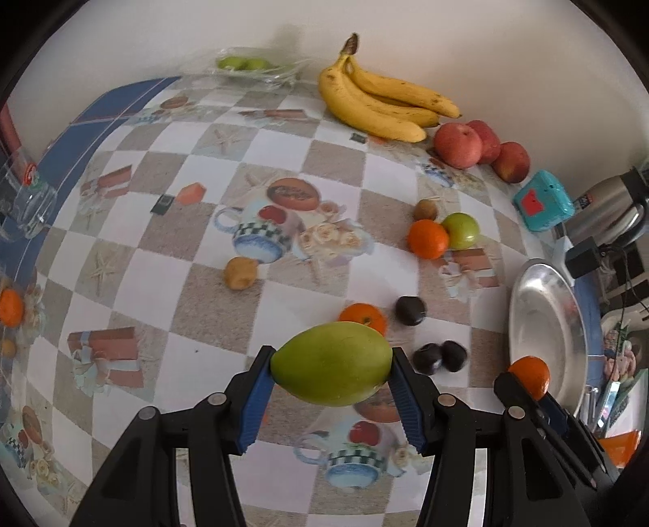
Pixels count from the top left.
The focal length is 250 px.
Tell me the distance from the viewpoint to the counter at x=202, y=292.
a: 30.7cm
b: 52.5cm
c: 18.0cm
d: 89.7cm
c

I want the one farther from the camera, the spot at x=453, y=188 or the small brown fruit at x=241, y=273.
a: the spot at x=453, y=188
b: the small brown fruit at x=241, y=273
a

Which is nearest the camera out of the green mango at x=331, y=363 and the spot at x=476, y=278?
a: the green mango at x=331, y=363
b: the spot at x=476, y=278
a

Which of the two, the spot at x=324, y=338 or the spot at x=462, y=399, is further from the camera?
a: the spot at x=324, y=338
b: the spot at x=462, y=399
b

